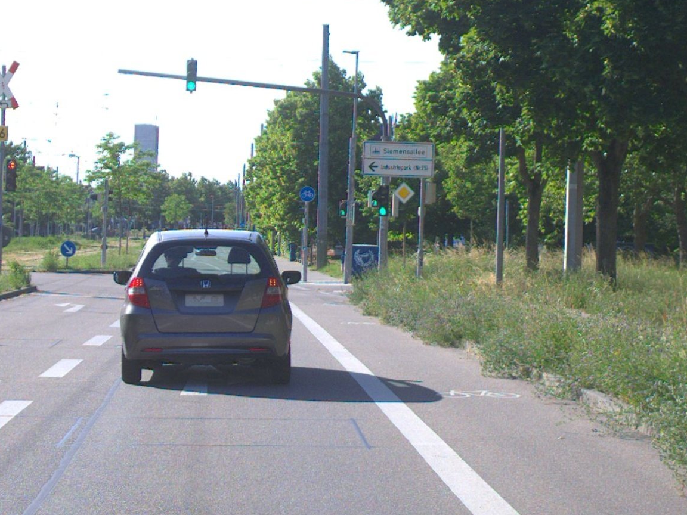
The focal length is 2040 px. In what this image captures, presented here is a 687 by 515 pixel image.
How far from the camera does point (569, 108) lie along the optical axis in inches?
1443

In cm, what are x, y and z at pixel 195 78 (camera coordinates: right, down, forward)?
(-385, -462, 5298)

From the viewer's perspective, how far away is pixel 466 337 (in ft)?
90.9

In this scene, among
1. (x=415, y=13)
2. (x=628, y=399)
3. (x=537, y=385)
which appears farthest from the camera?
(x=415, y=13)

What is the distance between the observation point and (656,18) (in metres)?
31.2

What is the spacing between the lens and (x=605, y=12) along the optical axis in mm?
32280

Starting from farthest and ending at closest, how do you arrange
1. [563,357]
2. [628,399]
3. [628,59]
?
[628,59] → [563,357] → [628,399]

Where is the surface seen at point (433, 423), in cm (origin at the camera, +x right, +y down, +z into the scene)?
(71, 130, 1619)

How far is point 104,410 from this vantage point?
55.5ft

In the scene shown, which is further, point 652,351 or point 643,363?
point 652,351

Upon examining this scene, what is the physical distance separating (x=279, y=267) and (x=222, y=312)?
683 millimetres

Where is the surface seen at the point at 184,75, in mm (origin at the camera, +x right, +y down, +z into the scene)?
(-4113, -4701, 52865)

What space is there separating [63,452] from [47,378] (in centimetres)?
684

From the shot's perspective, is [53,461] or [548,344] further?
[548,344]

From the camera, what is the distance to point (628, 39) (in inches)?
1258

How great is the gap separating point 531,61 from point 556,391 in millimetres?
16928

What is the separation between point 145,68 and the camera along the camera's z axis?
52.7 m

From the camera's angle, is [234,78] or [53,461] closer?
[53,461]

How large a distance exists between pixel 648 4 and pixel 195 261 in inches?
499

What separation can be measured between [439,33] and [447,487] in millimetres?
34915

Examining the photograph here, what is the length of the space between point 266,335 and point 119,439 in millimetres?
4407

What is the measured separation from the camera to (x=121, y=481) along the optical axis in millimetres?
12244

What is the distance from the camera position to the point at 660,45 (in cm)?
3123
